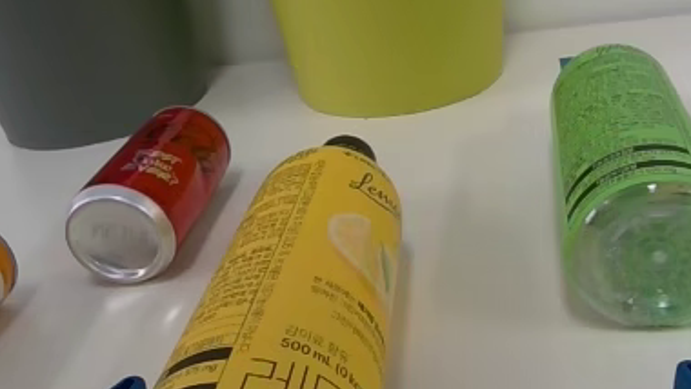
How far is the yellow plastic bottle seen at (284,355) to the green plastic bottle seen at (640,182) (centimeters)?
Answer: 13.0 centimetres
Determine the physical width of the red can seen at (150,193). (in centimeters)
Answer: 5.1 centimetres
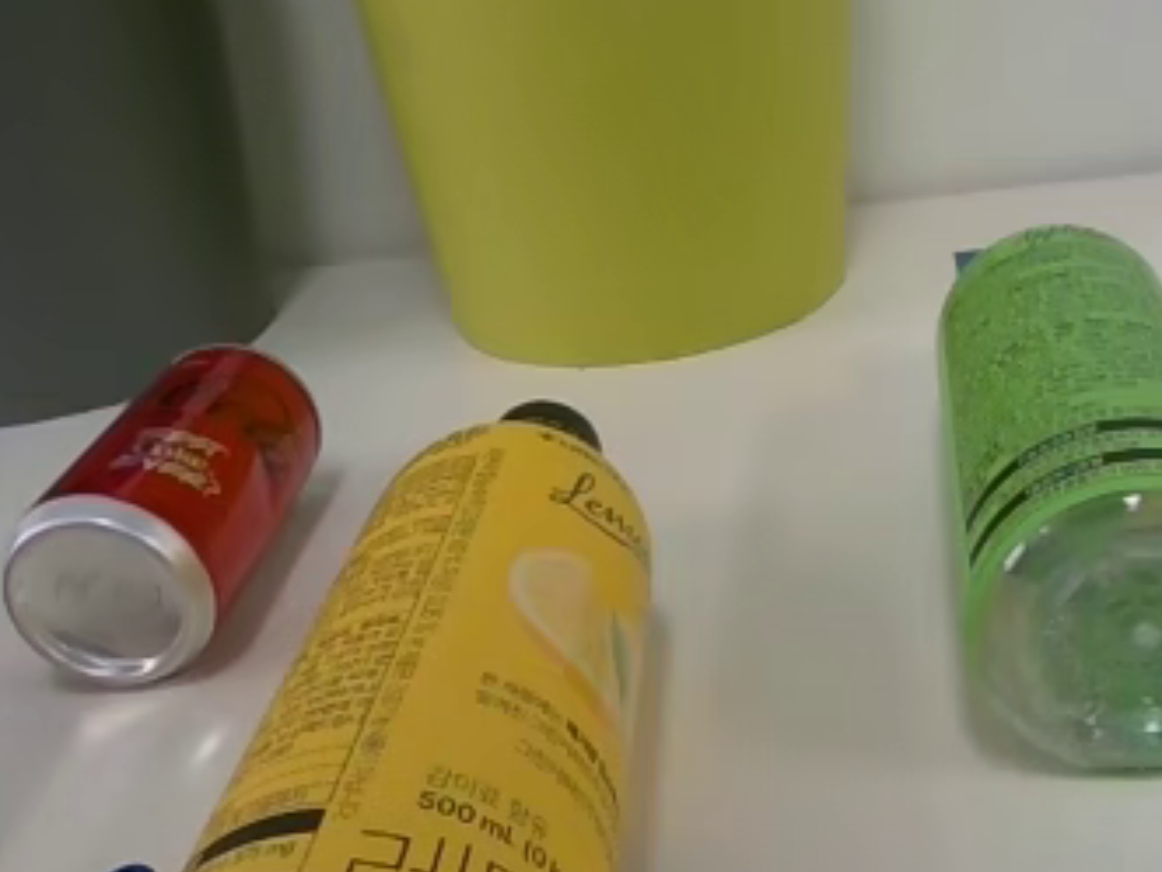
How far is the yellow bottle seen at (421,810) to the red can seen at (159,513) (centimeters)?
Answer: 17.1 centimetres
